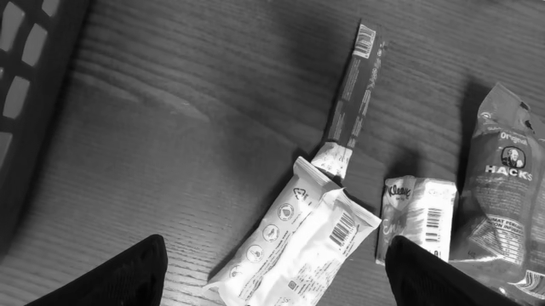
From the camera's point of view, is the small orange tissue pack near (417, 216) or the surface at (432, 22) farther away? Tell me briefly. It would be the surface at (432, 22).
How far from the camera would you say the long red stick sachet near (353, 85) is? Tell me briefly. I'd estimate 240 millimeters.
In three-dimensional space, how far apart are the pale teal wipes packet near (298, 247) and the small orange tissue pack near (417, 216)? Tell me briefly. Straight line: 89 millimeters.
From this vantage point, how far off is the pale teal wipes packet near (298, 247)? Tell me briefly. Roughly 209 millimeters from the viewpoint.
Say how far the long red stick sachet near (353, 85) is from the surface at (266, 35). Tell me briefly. Roughly 89 millimeters.
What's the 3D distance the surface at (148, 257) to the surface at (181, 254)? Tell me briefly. Best guess: 148 millimeters.
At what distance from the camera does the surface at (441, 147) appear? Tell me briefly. The camera is 251 millimeters from the surface at (441, 147).
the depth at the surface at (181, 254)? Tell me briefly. It's about 223 millimeters away.
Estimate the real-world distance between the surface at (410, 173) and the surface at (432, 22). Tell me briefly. Straight line: 148 millimeters.
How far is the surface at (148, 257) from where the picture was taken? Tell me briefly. That's 87 millimeters.
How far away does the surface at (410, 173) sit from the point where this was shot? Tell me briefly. It's 246 millimeters away.
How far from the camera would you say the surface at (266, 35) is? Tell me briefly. About 247 millimeters.
